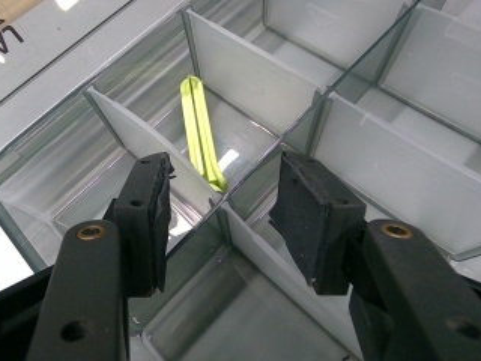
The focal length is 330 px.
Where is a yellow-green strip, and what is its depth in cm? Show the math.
Pixel: (200, 131)
Edge pixels: (186, 139), (211, 133)
Size in pixels = sqrt((211 - 186)**2 + (139 - 133)**2) = 26 px
Real size ~ 1.0 cm
Depth = focal length * real size / size in pixels = 330 * 1.0 / 26 = 12.7 cm
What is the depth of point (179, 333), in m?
0.115
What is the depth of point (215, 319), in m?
0.115
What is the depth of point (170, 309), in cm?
11.8
